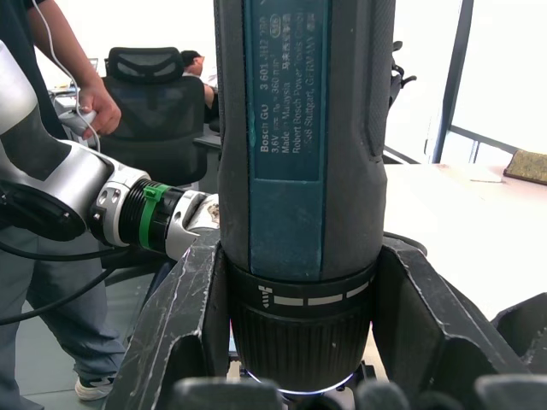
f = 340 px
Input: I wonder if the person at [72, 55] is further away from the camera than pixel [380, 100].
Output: yes
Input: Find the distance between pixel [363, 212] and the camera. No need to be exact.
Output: 7 cm
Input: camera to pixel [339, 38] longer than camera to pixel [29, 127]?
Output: no
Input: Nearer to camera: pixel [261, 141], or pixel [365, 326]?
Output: pixel [261, 141]
